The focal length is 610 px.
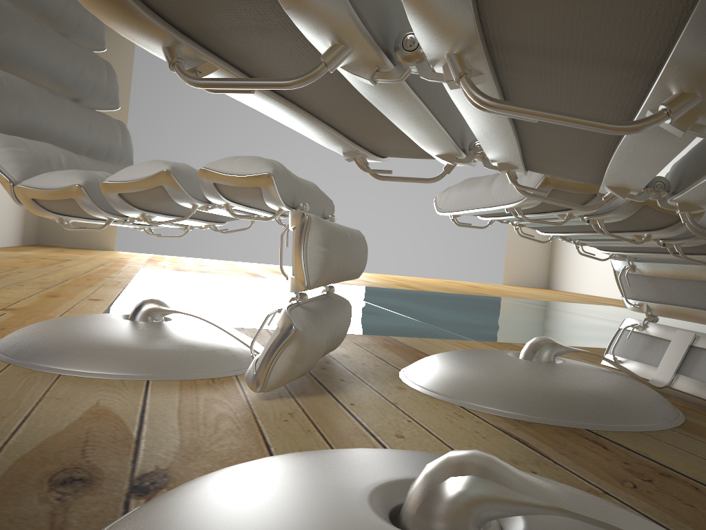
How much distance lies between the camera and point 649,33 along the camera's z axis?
225mm

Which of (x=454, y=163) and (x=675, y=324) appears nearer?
(x=454, y=163)

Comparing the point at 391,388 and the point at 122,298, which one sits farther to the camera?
the point at 122,298

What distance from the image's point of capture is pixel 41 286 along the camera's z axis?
228cm

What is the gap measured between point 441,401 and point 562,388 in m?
0.21

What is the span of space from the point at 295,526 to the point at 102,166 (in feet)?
3.55

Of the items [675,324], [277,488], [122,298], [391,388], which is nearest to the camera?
[277,488]

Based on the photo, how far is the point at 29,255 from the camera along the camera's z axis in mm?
4125

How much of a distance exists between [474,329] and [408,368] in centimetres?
104

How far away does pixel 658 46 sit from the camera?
0.76 ft

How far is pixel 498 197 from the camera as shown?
1.11 meters

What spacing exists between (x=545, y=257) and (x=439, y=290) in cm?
355

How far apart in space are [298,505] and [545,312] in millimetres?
3239

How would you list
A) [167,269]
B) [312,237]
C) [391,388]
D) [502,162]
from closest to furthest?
[502,162], [312,237], [391,388], [167,269]

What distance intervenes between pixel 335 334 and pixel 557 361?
46 cm

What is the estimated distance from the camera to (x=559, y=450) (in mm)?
845

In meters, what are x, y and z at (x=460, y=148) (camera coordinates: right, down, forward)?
(0.10, -0.09, 0.58)

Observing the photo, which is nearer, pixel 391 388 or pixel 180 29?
pixel 180 29

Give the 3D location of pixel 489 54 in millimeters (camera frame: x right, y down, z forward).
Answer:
(63, -89, 283)

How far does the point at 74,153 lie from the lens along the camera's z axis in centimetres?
122

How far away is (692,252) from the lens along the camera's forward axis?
117 centimetres

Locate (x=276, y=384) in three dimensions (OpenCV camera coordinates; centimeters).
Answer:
(-12, 22, 96)

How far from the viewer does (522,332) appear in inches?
91.6
